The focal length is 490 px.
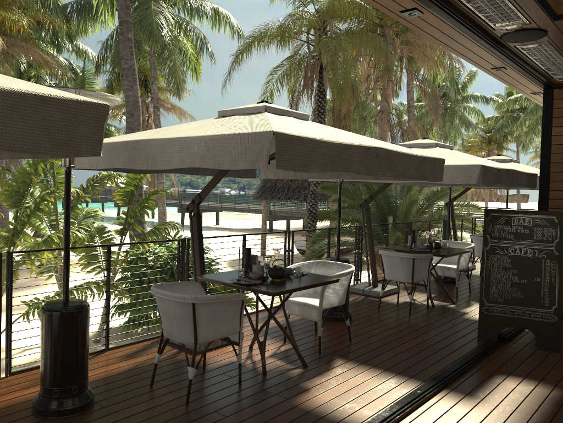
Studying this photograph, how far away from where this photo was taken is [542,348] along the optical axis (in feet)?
16.1

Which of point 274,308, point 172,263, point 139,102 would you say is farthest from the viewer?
point 139,102

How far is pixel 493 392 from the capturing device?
384 centimetres

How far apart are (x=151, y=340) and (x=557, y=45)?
191 inches

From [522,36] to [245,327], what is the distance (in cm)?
395

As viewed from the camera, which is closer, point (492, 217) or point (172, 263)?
point (492, 217)

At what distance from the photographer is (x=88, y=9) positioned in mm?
20873

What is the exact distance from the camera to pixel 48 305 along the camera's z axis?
10.7 feet

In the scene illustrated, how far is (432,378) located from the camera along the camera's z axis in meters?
4.01

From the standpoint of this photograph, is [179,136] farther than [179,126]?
No

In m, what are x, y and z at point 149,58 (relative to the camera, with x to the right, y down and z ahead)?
(-6.37, -6.90, 23.47)

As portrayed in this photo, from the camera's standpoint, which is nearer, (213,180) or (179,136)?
(179,136)

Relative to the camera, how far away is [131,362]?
4242 millimetres

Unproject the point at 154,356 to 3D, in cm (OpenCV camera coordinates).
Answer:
(-115, 139, 441)

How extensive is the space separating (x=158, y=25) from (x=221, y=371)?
18899 millimetres

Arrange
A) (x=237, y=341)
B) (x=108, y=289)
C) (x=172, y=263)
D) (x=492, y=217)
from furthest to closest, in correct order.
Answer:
(x=172, y=263) → (x=492, y=217) → (x=108, y=289) → (x=237, y=341)

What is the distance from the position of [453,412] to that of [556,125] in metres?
4.43

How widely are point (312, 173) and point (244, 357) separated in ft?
7.05

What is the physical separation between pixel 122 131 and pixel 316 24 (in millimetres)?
23796

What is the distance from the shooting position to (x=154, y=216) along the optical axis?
57909 mm

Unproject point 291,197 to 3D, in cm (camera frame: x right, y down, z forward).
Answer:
(45, -22, 2279)

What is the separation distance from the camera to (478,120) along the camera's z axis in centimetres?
4967

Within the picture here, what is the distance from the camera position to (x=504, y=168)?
590 cm
